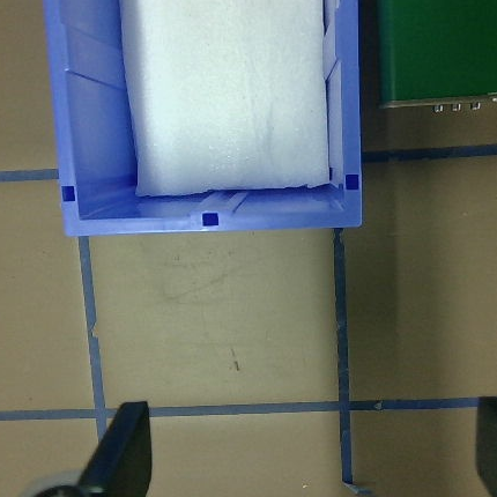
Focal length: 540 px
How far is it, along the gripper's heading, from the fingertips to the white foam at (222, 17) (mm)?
I'd say 303 millimeters.
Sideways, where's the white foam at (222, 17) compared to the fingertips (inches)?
2.0 inches left, approximately.
